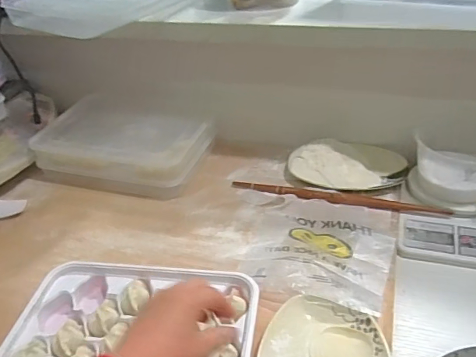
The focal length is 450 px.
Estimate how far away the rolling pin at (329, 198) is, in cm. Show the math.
Edge pixels: (231, 183), (454, 212)
Actual size ~ 36.5 cm
Size in pixels = sqrt((454 - 231)**2 + (212 - 183)**2) = 225 px
Distance from the camera = focal length * actual size / size in pixels = 450 * 36.5 / 225 = 73.0 cm
